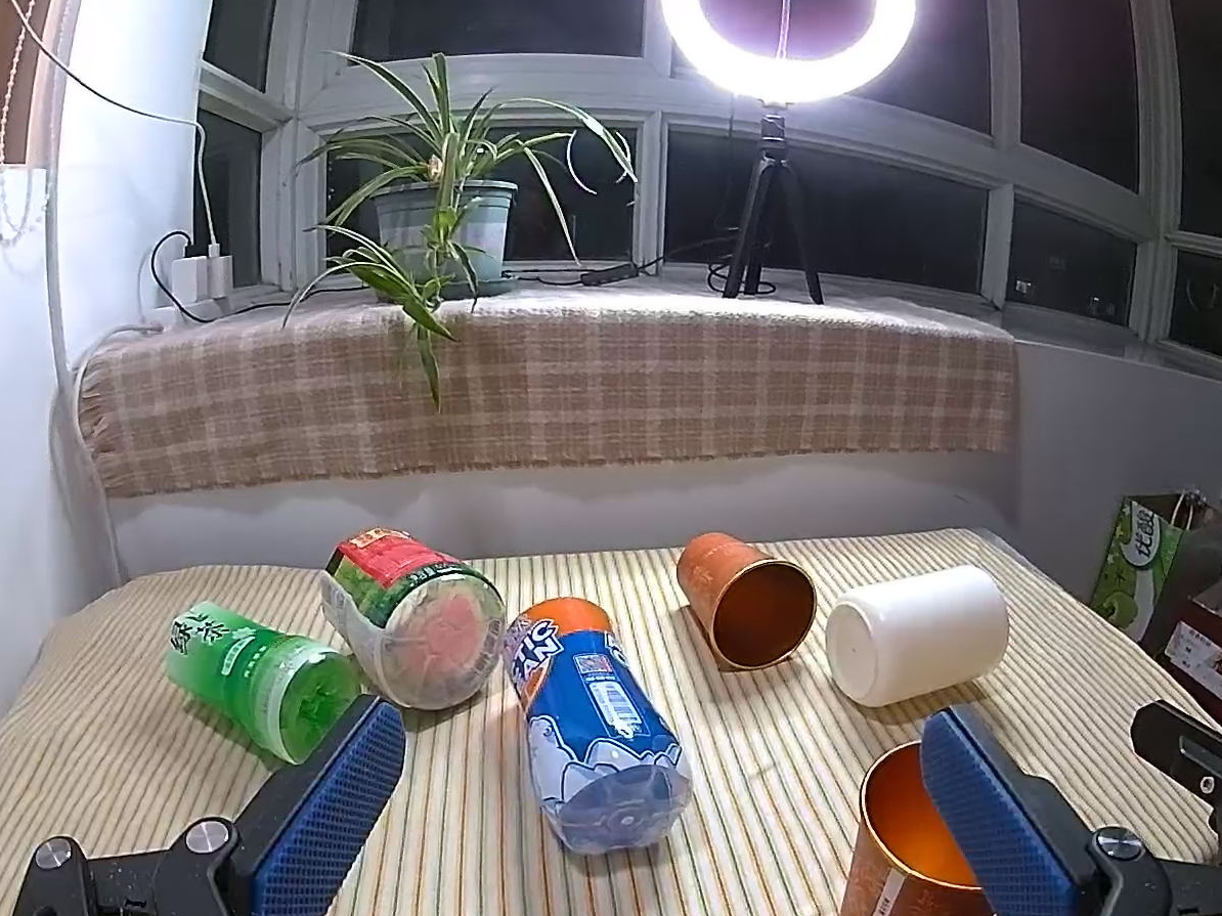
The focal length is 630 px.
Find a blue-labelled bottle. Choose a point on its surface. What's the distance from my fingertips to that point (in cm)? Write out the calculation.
Where the fingertips would meet: pixel (653, 692), depth ≈ 13.1 cm
Blue-labelled bottle: pixel (598, 718), depth ≈ 24.0 cm
Forward = object depth - fingertip depth = 24.0 - 13.1 = 10.9 cm
Right of the fingertips ≈ -2.2 cm
Down from the fingertips ≈ 4.0 cm
Straight-line distance = √(forward² + right² + down²) = √(10.9² + (-2.2)² + 4.0²) = 11.8 cm
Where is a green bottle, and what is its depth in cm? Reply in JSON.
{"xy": [260, 668], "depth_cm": 25.2}
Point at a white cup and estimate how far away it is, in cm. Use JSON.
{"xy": [914, 633], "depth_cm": 31.3}
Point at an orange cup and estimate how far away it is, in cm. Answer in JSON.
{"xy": [906, 879], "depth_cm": 15.5}
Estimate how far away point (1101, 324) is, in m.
1.42
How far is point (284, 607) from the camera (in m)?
0.40
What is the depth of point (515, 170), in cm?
106.3
